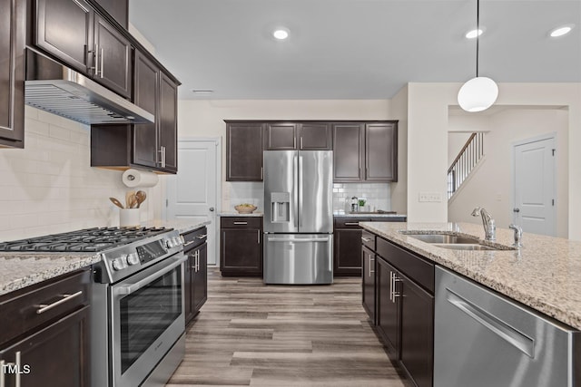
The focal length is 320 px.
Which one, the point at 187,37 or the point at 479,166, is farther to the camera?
the point at 479,166

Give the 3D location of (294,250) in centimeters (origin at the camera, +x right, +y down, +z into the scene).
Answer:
(6, 77, 434)

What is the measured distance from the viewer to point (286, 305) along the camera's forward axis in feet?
11.5

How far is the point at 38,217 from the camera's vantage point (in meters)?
1.95

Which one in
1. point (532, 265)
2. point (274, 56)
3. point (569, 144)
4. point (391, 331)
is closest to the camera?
point (532, 265)

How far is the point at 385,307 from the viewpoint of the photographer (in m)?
2.40

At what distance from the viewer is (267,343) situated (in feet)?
8.53

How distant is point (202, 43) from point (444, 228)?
299cm

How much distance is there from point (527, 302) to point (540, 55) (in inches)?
160

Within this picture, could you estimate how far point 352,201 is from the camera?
515 cm

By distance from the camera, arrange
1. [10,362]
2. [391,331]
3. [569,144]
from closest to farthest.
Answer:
[10,362], [391,331], [569,144]

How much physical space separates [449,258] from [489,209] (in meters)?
6.03

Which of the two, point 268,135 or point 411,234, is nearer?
point 411,234

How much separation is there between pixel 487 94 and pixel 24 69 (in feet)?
9.28

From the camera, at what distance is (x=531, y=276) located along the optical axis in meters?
1.10

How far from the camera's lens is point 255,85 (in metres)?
4.66

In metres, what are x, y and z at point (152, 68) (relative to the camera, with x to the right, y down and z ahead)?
(-1.19, -1.08, 2.78)

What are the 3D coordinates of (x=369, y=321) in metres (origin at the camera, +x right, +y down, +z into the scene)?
(0.75, 1.22, 3.06)

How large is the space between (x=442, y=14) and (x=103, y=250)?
319cm

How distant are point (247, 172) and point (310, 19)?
2517mm

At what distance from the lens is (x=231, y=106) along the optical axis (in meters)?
5.34

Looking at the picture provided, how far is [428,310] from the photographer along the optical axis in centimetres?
159

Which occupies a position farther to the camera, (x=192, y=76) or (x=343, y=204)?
(x=343, y=204)
